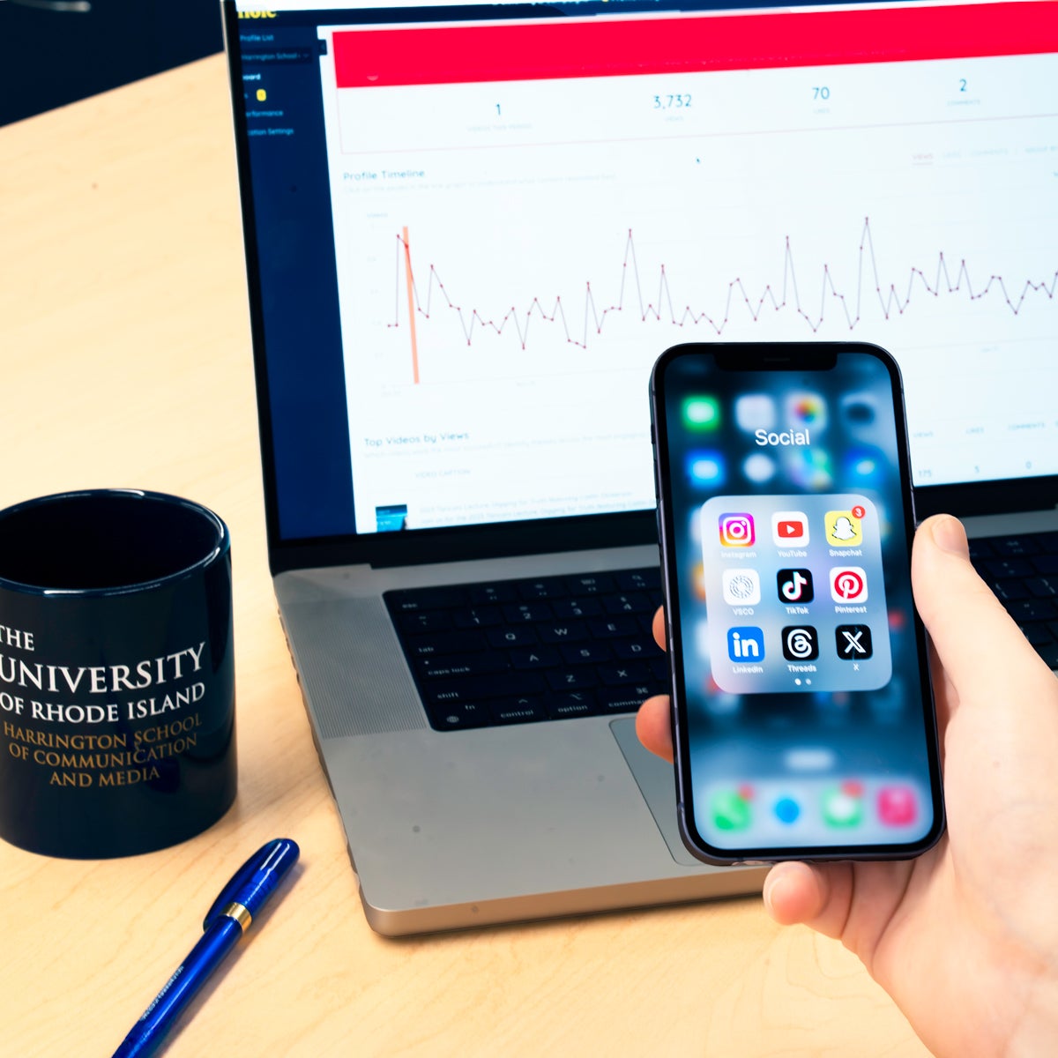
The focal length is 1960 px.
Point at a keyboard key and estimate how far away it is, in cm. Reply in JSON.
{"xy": [444, 644], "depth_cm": 68.9}
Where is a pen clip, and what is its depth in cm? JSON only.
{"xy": [255, 879], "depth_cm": 58.6}
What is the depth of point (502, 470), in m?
0.734
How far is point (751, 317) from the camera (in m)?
0.745
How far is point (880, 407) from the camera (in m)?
0.607
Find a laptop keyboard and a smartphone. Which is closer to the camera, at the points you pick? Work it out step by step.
Laptop keyboard: pixel (532, 646), depth ≈ 68.6 cm
Smartphone: pixel (790, 604), depth ≈ 58.9 cm
Compare the depths: 58.9 < 68.6
Closer: smartphone
